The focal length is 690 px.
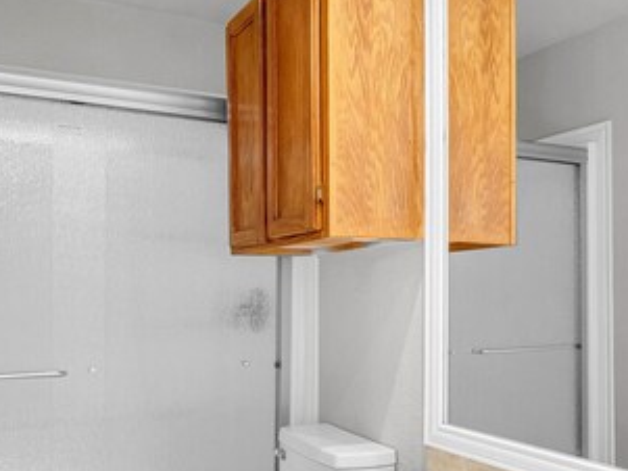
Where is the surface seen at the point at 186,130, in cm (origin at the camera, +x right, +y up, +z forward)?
(-45, 37, 251)

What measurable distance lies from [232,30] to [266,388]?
125 centimetres

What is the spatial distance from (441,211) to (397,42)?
44 cm

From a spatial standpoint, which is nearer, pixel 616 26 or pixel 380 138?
pixel 616 26

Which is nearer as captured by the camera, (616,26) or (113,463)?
(616,26)

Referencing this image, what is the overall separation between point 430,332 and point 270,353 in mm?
942

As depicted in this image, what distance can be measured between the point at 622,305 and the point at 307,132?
86 cm

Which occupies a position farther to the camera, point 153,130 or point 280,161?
point 153,130

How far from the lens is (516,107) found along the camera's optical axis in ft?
5.01

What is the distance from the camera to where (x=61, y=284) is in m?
2.29

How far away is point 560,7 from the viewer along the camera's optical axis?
144 cm

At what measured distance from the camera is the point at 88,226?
7.70 feet

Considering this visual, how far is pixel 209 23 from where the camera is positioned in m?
3.23

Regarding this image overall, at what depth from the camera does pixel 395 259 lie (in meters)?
1.96

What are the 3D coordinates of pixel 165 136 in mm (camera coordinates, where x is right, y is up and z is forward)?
(-519, 343, 2477)

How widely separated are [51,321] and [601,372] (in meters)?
1.72

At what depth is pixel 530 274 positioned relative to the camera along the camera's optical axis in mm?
1482

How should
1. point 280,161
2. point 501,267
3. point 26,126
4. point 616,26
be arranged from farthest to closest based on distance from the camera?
point 26,126 > point 280,161 > point 501,267 > point 616,26

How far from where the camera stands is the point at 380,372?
6.69 ft

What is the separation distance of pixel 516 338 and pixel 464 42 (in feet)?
2.36

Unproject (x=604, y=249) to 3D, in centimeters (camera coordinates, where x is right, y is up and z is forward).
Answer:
(55, -3, 129)

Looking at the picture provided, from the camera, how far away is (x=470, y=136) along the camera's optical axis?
1.65 metres

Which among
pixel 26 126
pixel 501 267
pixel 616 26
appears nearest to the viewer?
pixel 616 26
